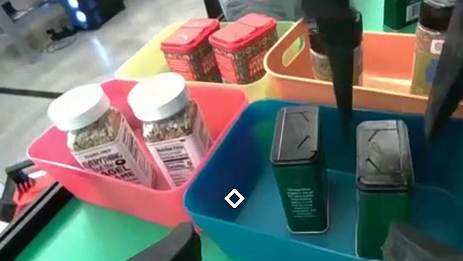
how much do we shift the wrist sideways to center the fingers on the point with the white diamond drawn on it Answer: left 3.3cm
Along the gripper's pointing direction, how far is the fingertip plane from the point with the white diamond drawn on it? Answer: 18.3cm
